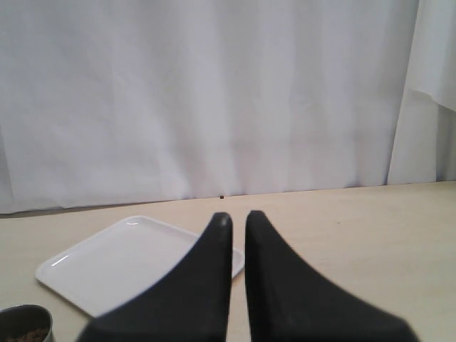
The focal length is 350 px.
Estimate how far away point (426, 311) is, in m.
0.403
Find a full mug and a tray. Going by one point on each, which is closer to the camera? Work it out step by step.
Full mug: pixel (25, 327), depth ~ 35.6 cm
Tray: pixel (122, 260), depth ~ 51.5 cm
Compare the depths: 35.6 < 51.5
Closer to the camera: full mug
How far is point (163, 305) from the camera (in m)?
0.061
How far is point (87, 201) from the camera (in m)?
0.687
